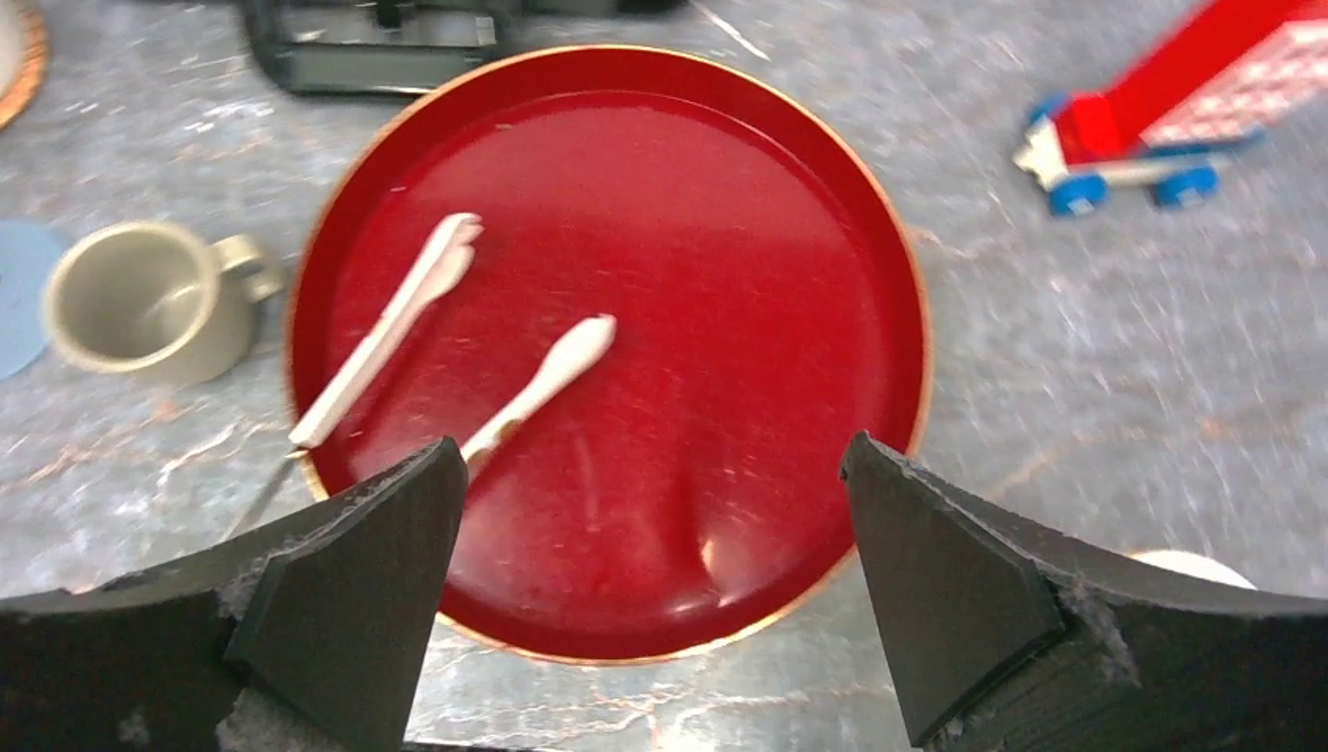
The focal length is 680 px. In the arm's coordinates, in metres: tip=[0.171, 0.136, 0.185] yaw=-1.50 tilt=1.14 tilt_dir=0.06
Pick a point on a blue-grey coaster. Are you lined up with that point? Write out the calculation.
Blue-grey coaster: at (35, 246)
Spot straight below the gripper: (641, 504)
Gap right in the picture ≈ -0.305 m
Gap up in the picture ≈ 0.125 m
Picture right, in the arm's axes = (cos(yaw), sin(yaw)) = (cos(-1.50), sin(-1.50)) = (0.071, -0.997)
Picture up, in the arm's axes = (-sin(yaw), cos(yaw)) = (0.997, 0.071)
Move = gap right * picture right + gap up * picture up = -0.305 * (0.071, -0.997) + 0.125 * (0.997, 0.071) = (0.103, 0.313) m
Target = tip + move = (0.171, 0.136) + (0.103, 0.313) = (0.274, 0.449) m
Distance to move = sqrt(0.103^2 + 0.313^2) = 0.330 m
Lined up (within 0.02 m)? 0.330 >= 0.02, so no
